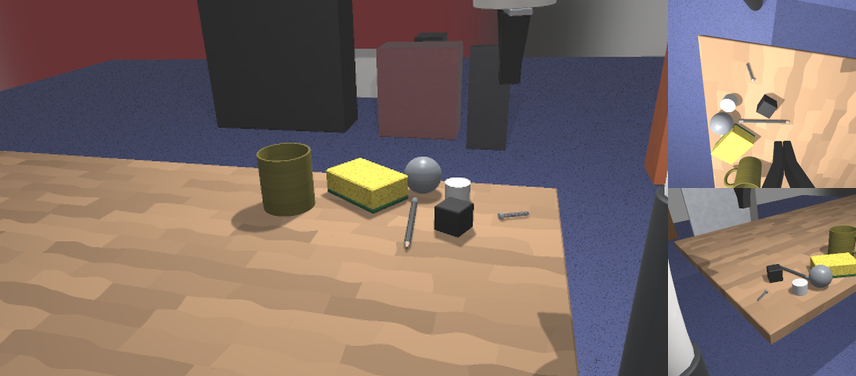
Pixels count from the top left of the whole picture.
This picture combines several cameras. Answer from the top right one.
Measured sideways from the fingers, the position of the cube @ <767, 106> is 1.9 cm to the left.
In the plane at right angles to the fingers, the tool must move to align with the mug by 8.1 cm to the left and 25.9 cm down.
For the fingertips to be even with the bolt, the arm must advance 19.3 cm.
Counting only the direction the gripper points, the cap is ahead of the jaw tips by 17.3 cm.
